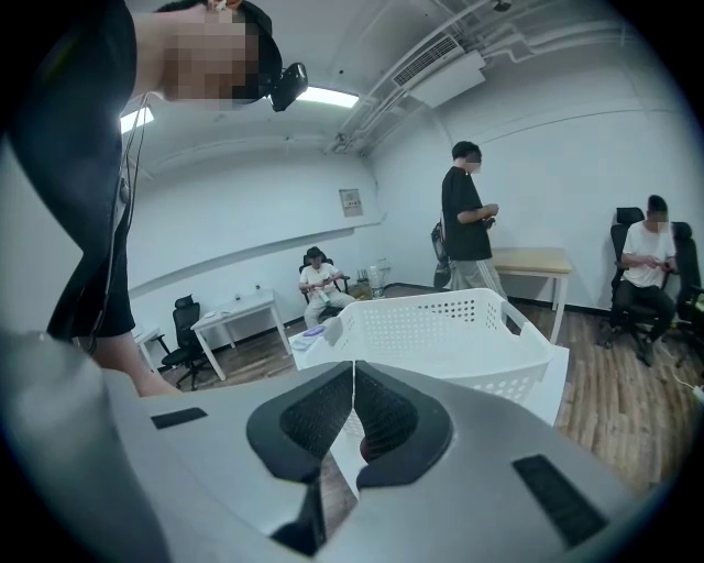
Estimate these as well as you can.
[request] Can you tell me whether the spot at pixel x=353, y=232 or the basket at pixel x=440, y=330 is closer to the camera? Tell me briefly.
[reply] Should be the basket at pixel x=440, y=330.
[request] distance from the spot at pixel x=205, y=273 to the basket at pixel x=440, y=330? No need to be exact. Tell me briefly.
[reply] About 3.1 m, straight-line.
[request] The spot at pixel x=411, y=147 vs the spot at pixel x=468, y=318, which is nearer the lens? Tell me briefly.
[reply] The spot at pixel x=468, y=318.
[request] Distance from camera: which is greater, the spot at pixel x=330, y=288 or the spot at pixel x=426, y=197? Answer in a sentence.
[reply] The spot at pixel x=426, y=197 sits farther back.
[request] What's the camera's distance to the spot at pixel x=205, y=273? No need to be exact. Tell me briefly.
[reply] 2.1 m.
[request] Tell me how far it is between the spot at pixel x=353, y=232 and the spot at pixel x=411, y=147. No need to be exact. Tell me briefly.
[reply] Roughly 1.9 m.
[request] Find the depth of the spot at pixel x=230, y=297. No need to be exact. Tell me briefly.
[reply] Around 2.3 m.
